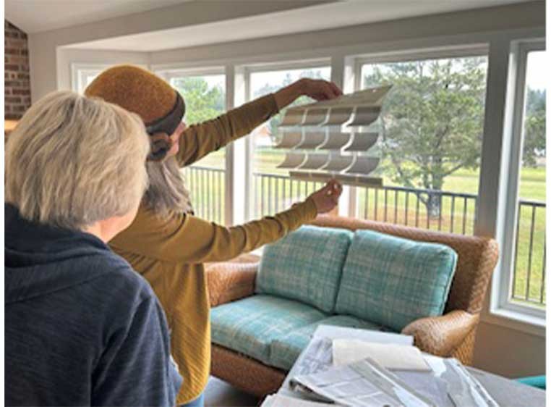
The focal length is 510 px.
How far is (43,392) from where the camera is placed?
0.69 m

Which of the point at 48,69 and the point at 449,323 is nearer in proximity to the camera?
the point at 449,323

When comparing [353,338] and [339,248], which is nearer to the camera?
[353,338]

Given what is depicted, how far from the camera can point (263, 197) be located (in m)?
4.14

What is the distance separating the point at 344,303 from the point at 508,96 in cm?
137

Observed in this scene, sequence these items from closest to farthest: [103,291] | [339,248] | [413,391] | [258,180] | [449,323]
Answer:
[103,291]
[413,391]
[449,323]
[339,248]
[258,180]

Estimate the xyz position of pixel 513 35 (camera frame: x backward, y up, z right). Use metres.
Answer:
(-2.54, 0.83, 1.18)

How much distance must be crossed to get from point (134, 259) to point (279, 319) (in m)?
1.52

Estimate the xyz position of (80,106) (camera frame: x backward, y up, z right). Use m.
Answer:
(-0.81, 0.15, -0.31)

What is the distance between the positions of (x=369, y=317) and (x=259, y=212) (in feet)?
5.64

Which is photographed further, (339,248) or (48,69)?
(48,69)

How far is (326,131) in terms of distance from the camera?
1620mm

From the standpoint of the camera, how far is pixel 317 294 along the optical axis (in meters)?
2.88

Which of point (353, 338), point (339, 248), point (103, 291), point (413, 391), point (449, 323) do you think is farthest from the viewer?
point (339, 248)

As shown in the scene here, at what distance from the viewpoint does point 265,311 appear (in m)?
2.81

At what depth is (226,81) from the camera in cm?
396

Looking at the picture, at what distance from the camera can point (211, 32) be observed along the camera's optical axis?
3512 millimetres

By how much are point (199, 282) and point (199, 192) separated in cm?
326

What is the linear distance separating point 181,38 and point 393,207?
77.0 inches

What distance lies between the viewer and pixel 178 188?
131 cm

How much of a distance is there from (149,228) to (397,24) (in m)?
2.26

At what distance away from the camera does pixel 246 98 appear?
4020 mm

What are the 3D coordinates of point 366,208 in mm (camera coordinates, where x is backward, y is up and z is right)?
(-3445, -32, 615)
